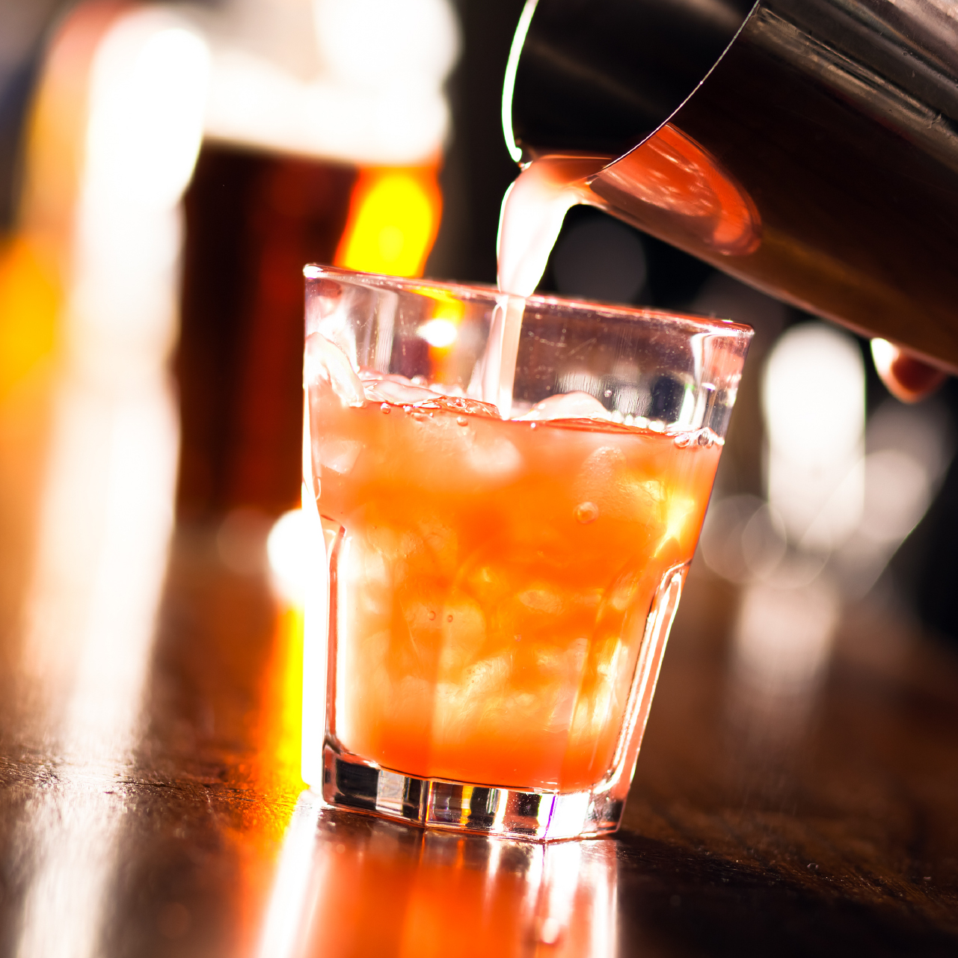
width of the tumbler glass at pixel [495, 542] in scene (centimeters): 7.3
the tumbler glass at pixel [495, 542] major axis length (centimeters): 10.3
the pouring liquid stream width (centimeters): 1.1
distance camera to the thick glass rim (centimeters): 34.4
